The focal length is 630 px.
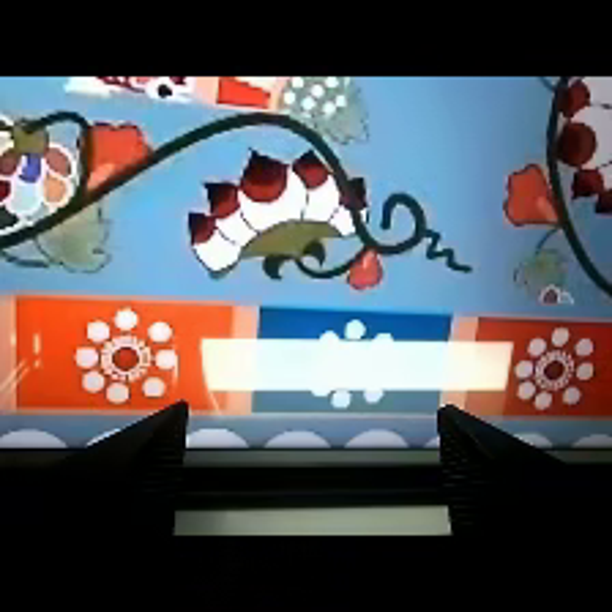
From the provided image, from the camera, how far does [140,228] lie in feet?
1.28

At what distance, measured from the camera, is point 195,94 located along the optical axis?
37.5 cm

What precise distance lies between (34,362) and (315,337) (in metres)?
0.19

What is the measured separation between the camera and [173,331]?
413 millimetres

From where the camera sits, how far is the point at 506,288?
17.82 inches

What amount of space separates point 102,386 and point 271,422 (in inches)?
4.73

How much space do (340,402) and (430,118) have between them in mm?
202

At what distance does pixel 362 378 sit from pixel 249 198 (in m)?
0.15

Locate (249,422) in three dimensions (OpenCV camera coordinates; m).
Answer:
(-0.012, 0.059, 0.443)

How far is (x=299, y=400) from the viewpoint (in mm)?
445

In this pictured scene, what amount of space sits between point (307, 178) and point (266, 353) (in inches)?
4.70

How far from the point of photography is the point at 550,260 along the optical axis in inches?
17.86

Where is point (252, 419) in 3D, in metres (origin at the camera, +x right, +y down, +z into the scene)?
(-0.010, 0.057, 0.443)

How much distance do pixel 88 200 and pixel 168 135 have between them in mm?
62

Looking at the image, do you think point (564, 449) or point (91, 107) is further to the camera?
point (564, 449)

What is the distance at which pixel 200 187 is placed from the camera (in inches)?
15.36

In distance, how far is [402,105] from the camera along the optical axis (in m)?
0.40

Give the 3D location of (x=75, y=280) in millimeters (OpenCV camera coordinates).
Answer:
(-120, -37, 391)

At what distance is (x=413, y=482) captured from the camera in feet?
1.57
